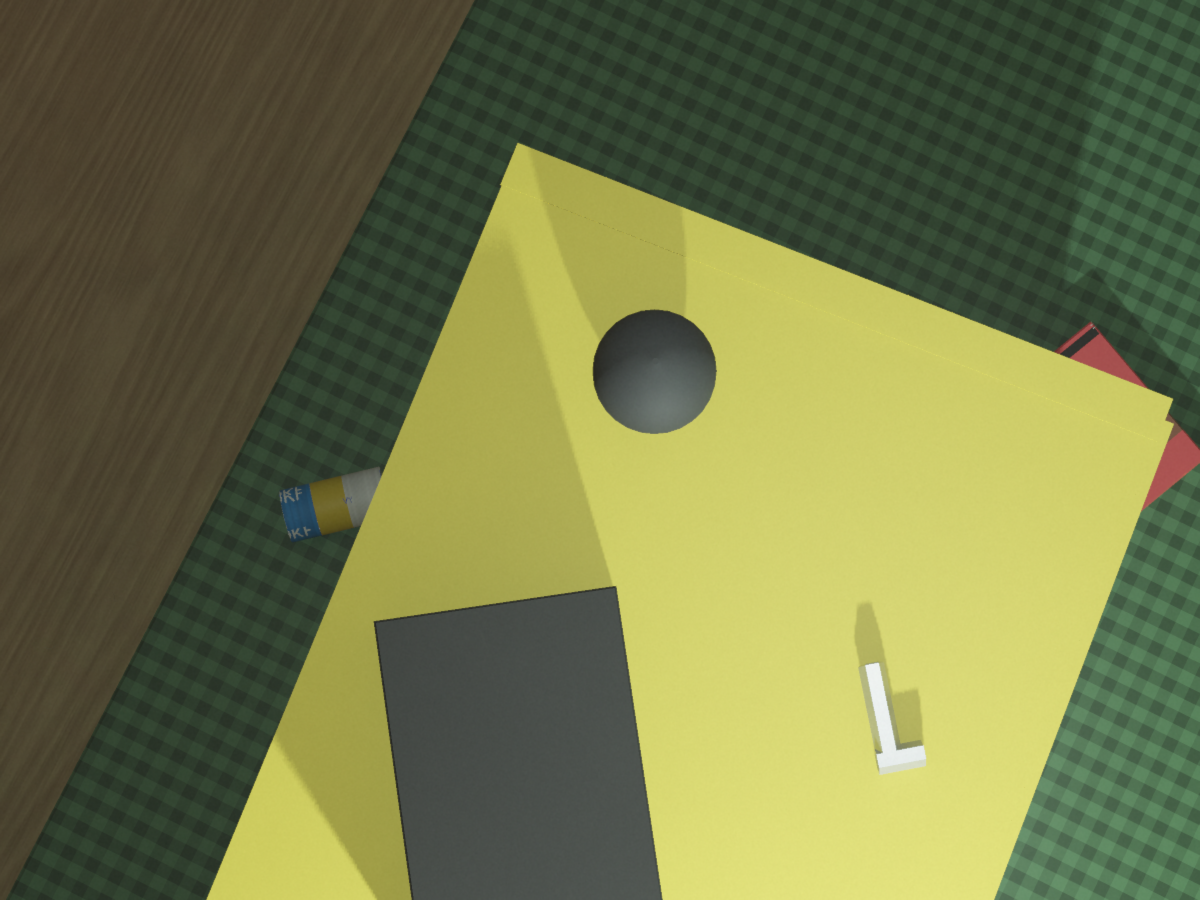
Say the depth of the battery at pixel <328, 504>.
A: 149.6 centimetres
B: 70.2 centimetres
A
Say how far the battery at pixel <328, 504> is from the ball at pixel <654, 371>.
A: 44.0 centimetres
B: 92.4 centimetres
A
Depth to the hex key at pixel <886, 724>, please.
A: 221.3 centimetres
B: 55.1 centimetres
C: 110.5 centimetres
D: 443.3 centimetres
C
Find how much deeper point <1151, 501> is than the ball at pixel <654, 371> in this image.
A: 81.9 centimetres
B: 40.7 centimetres
B
